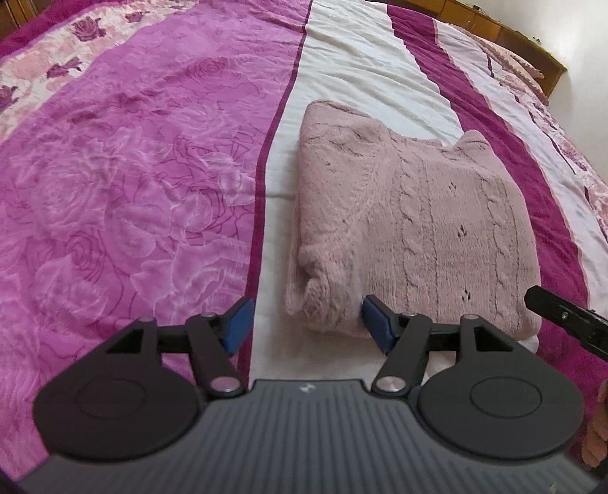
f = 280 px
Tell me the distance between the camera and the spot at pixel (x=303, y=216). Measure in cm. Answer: 16.9cm
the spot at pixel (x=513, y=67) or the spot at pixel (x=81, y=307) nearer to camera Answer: the spot at pixel (x=81, y=307)
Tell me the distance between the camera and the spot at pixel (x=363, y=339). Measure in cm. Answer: 18.4cm
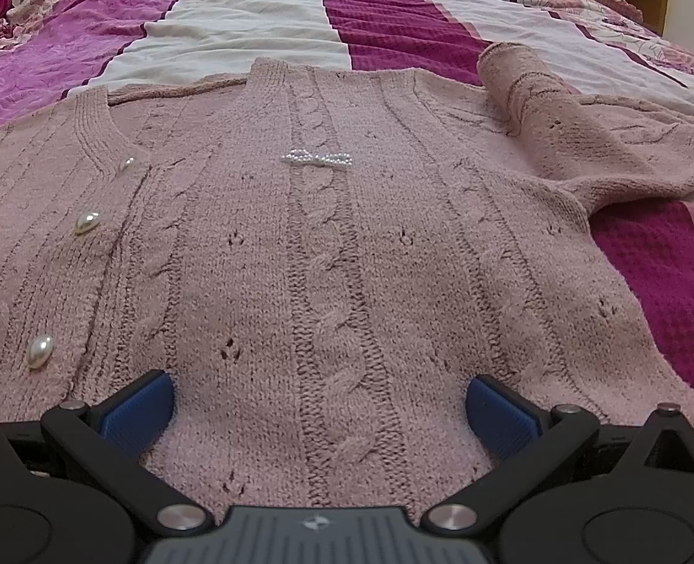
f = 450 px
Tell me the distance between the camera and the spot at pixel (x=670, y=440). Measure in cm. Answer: 7.1cm
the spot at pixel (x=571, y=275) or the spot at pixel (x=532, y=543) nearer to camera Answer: the spot at pixel (x=532, y=543)
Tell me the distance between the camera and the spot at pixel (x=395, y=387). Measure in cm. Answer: 13.8cm
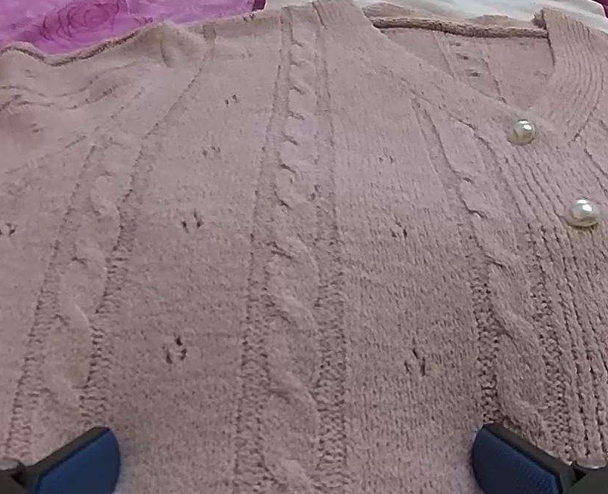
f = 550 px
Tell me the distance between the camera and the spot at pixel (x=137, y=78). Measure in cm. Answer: 29.2cm
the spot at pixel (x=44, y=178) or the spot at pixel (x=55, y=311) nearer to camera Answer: the spot at pixel (x=55, y=311)
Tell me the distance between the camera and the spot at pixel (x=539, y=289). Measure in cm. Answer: 16.4cm
